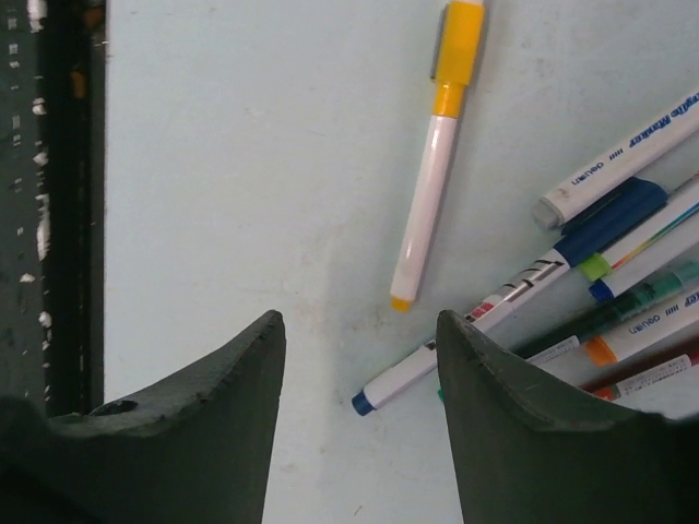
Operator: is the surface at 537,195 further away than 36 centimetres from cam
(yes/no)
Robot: No.
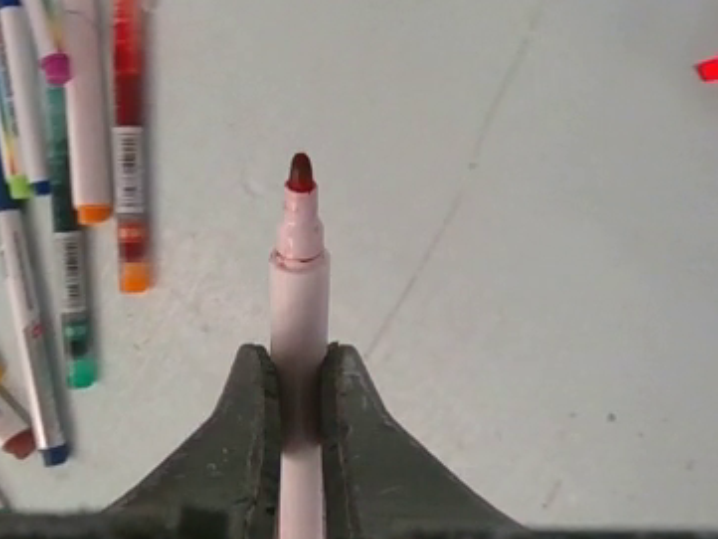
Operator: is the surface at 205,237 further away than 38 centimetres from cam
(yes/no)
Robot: No.
